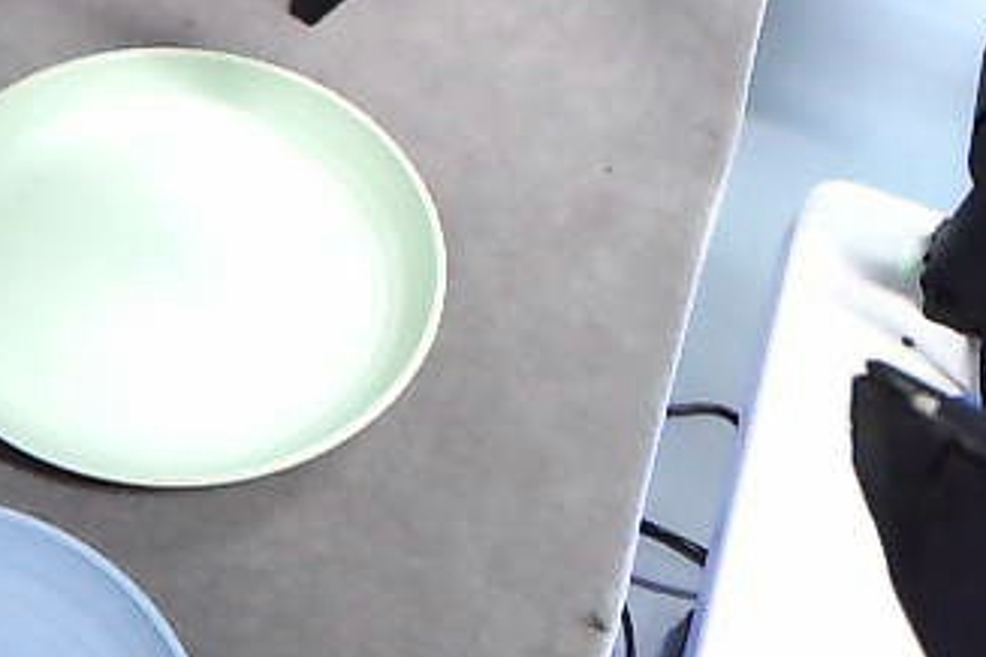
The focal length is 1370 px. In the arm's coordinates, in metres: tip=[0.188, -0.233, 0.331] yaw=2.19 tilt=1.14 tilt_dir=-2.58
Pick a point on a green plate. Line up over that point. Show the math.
Green plate: at (167, 263)
Going straight down, the gripper lands: below the image
Error right in the image: about -0.050 m
Error up in the image: about 0.260 m
Image right, in the arm's axes = (cos(yaw), sin(yaw)) = (cos(2.19), sin(2.19)) = (-0.580, 0.814)
Image up, in the arm's axes = (-sin(yaw), cos(yaw)) = (-0.814, -0.580)
Move = error right * image right + error up * image up = -0.050 * (-0.580, 0.814) + 0.260 * (-0.814, -0.580) = (-0.183, -0.192) m
New position = tip + move = (0.188, -0.233) + (-0.183, -0.192) = (0.005, -0.425) m
Distance to move = sqrt((-0.183)^2 + (-0.192)^2) = 0.265 m
Lined up already (within 0.02 m)? 0.265 >= 0.02, so no
